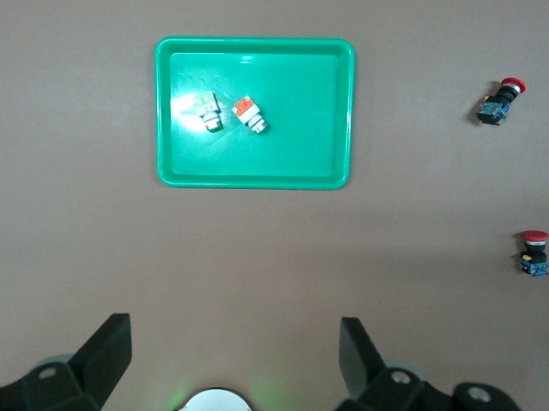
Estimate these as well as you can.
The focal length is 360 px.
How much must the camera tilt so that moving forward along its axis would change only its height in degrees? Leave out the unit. 9
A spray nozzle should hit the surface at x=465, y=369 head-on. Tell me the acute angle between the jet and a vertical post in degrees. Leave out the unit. 0
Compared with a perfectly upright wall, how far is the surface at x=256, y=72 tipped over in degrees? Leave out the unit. 90
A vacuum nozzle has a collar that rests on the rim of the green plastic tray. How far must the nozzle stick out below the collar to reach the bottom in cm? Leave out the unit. 2
